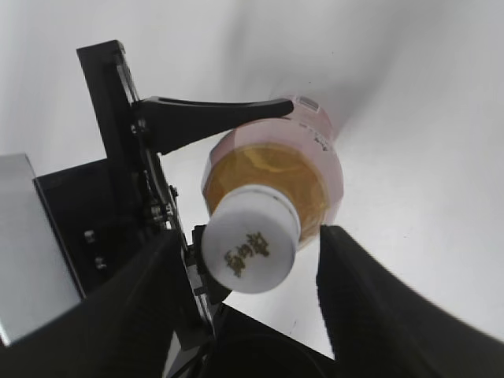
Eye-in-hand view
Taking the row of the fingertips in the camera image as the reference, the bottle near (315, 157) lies above it.
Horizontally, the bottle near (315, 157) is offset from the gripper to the right.
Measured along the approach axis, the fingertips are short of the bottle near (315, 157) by 6.1 cm.
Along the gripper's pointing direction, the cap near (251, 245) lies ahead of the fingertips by 0.8 cm.
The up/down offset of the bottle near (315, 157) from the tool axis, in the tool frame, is 0.8 cm up.
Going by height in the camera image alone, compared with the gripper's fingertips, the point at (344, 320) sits lower.
